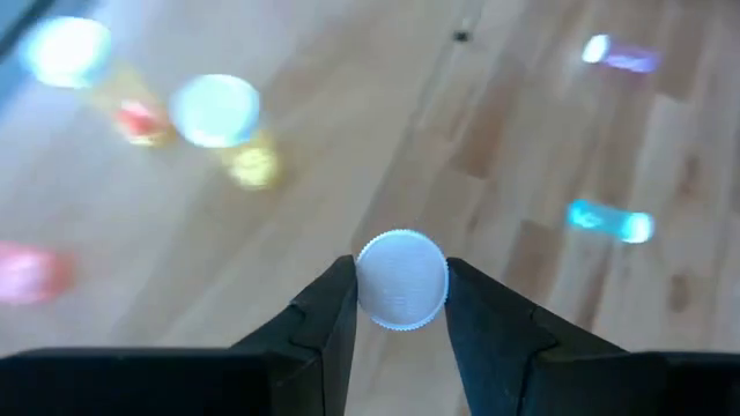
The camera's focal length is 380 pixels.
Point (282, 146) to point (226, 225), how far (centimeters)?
4.9 centimeters
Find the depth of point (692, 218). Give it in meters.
0.353 meters
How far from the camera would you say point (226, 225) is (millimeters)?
182 millimeters
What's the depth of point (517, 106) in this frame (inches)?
14.9 inches
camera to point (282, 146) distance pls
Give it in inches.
7.7 inches
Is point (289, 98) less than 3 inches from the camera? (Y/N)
N
